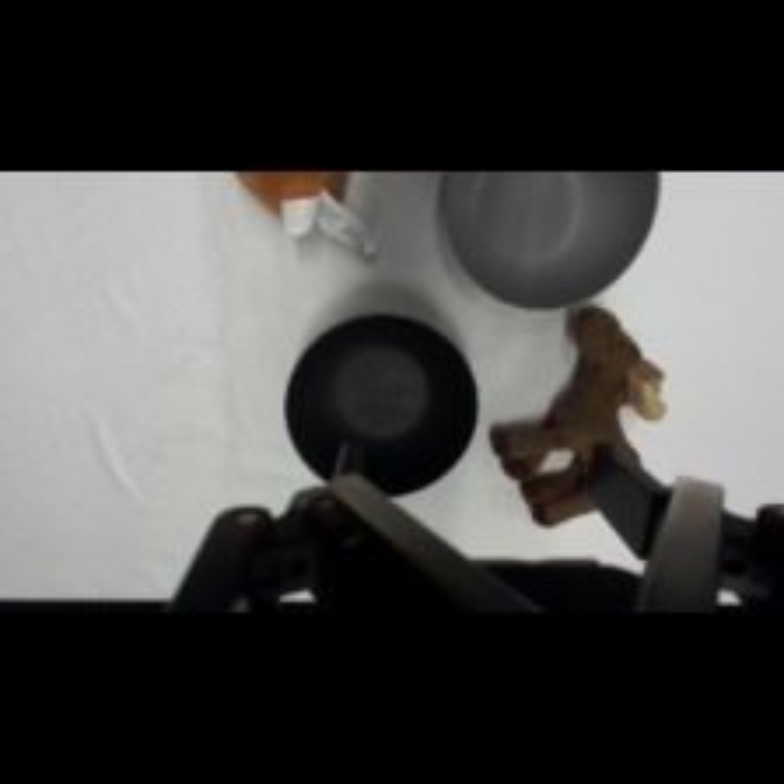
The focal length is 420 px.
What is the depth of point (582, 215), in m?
0.403
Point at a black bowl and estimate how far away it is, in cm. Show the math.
Pixel: (393, 386)
Endpoints: (293, 383), (474, 424)
Size in pixels = √((474 − 293)² + (424 − 383)²) = 186 px
Physical size ≈ 17.5 cm
Depth = focal length × physical size / size in pixels = 420 × 17.5 / 186 = 39.5 cm
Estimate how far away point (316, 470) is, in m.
0.402
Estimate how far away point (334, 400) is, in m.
0.438
